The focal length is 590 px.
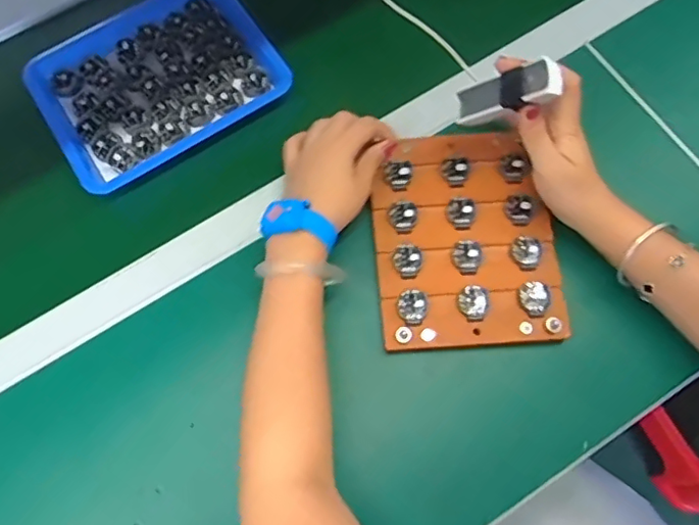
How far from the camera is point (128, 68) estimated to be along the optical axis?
1.868ft

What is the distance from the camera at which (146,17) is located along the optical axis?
0.600m

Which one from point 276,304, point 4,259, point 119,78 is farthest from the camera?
point 4,259

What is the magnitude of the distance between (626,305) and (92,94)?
1.692 feet

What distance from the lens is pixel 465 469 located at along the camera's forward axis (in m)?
0.488

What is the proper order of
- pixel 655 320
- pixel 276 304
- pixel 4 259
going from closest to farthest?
1. pixel 276 304
2. pixel 655 320
3. pixel 4 259

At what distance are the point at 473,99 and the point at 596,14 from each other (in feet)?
2.339

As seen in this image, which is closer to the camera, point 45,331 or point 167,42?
point 45,331

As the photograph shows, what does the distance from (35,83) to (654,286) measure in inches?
22.57

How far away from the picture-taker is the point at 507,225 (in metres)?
0.501

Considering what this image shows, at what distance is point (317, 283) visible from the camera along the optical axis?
1.409ft

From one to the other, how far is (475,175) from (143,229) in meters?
0.498

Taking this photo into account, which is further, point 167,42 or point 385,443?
point 167,42

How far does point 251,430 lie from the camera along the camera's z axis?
13.90 inches

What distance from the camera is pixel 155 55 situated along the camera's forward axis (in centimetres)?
57.7

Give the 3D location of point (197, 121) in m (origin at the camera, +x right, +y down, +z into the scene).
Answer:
(-0.144, -0.134, 0.555)

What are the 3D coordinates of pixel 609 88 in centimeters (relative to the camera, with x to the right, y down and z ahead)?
(25.3, -16.9, 57.6)

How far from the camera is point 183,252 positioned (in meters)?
0.497

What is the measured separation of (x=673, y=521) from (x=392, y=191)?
944 millimetres

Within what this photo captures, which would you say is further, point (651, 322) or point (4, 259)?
point (4, 259)

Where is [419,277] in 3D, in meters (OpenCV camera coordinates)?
(0.058, 0.012, 0.488)

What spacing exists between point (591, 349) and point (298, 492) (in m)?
0.275

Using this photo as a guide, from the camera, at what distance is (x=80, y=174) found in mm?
523
